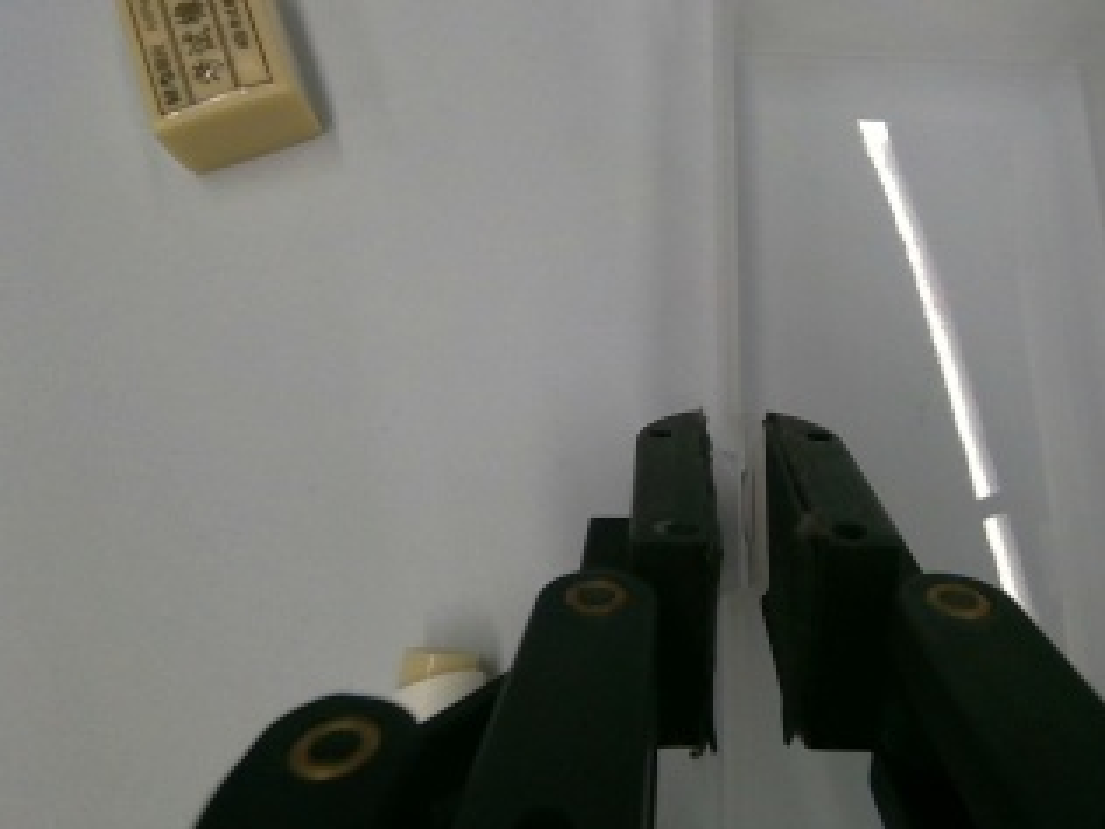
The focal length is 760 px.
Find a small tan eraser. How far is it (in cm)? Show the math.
Location: (229, 103)
Opposite edges: (145, 93), (288, 45)
Span in the image = sqrt((288 - 145)^2 + (93 - 45)^2) = 151 px
True span: about 2.3 cm
Depth = focal length * true span / span in the image = 760 * 2.3 / 151 = 11.6 cm
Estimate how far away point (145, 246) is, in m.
0.125
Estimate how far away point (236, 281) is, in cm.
12.4
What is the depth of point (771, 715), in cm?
9.4
